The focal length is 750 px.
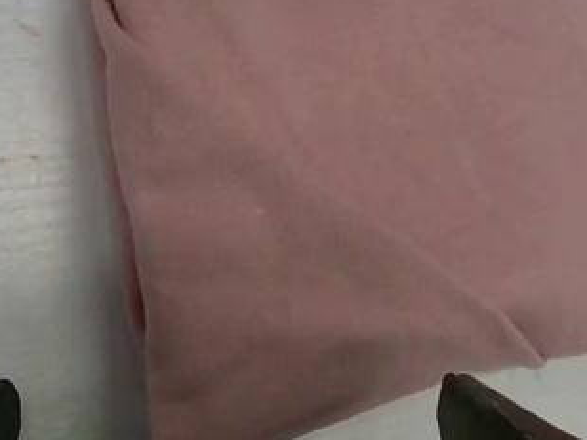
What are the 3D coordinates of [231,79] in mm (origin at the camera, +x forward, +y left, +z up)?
(175, 15, 33)

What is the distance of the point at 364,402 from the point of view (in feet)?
0.597

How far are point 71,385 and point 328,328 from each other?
2.36 inches

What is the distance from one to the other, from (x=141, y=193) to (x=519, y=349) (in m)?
0.119

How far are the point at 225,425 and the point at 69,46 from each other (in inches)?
3.57

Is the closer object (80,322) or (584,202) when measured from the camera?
(80,322)

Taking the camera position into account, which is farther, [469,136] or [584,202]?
[584,202]

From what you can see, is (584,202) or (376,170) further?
(584,202)

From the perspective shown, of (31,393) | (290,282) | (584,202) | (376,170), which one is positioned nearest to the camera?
(31,393)

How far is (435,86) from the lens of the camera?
20.9 cm

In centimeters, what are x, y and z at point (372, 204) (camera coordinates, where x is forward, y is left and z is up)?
(19.2, -2.0, 0.4)

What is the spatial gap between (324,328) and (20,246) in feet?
0.232

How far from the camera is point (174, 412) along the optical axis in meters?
0.158

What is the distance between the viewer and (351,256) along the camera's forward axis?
0.594 feet

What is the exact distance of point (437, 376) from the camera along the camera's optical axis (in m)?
0.196

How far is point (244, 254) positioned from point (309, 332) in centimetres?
2.4

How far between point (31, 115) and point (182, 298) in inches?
1.99

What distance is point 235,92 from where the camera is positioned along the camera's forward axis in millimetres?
175

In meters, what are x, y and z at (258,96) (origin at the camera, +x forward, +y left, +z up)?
(0.178, 0.009, 0.029)

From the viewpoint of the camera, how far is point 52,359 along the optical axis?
0.155m

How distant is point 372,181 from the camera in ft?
0.634

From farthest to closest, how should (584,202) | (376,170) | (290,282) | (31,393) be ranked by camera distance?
(584,202)
(376,170)
(290,282)
(31,393)

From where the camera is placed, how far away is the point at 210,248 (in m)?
0.164
